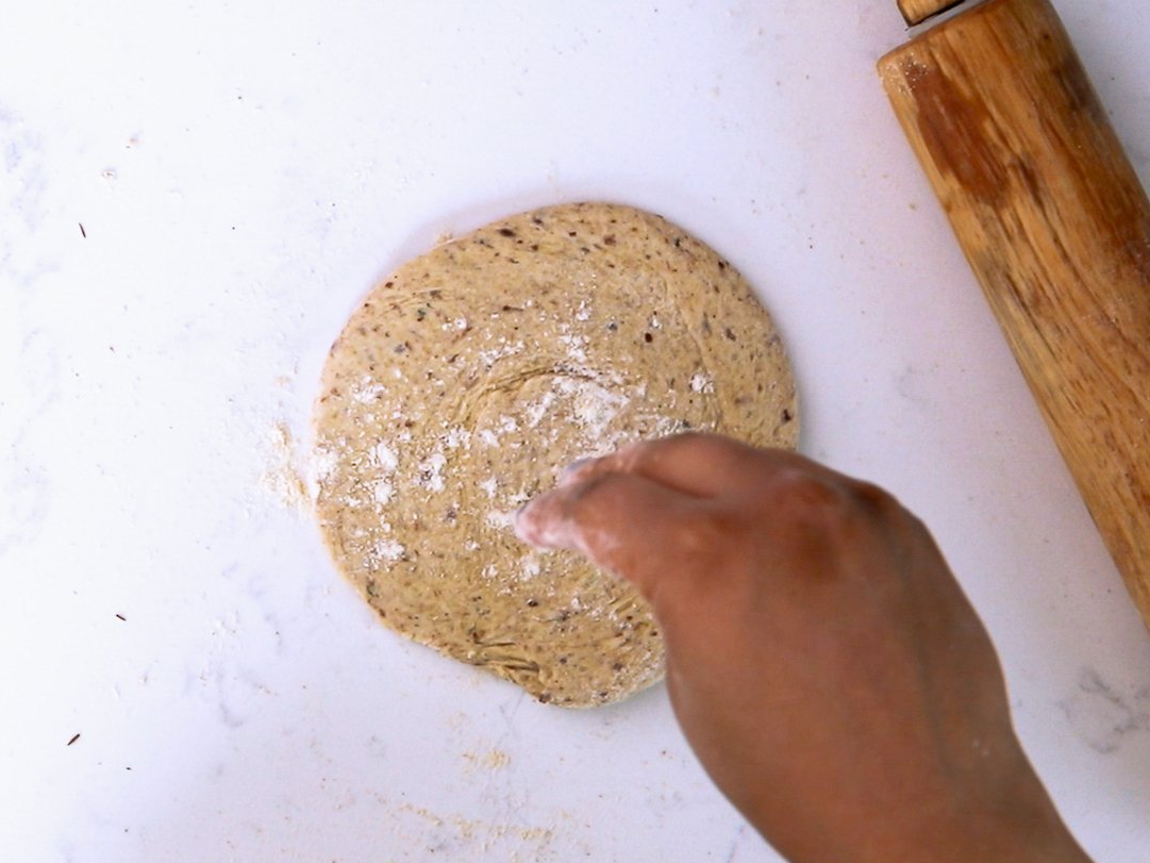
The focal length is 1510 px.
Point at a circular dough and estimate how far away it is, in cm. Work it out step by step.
Position in the image: (525, 413)
Edge pixels: (403, 631), (659, 217)
Size in the image = sqrt((659 - 403)^2 + (631 - 217)^2) = 487 px
Real size ≈ 15.0 cm
Distance from the camera = focal length * real size / size in the image = 1510 * 15.0 / 487 = 46.5 cm
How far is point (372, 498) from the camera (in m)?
0.467
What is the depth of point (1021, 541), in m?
0.495
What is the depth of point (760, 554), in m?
0.312
